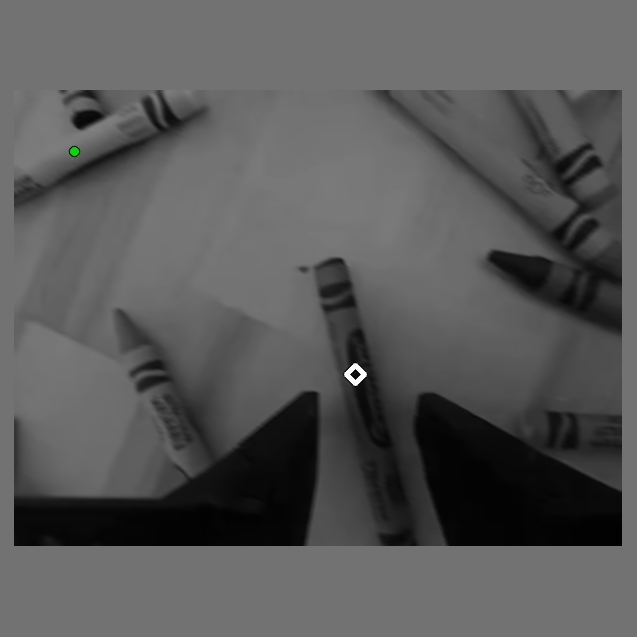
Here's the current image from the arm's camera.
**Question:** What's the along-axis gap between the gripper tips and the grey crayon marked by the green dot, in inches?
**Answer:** 1.2

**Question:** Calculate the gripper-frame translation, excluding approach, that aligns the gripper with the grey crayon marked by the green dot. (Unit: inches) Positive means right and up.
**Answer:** -3.1, +2.5

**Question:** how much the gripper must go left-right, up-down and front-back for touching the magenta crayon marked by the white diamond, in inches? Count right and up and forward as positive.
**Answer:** -0.2, +0.4, +0.0

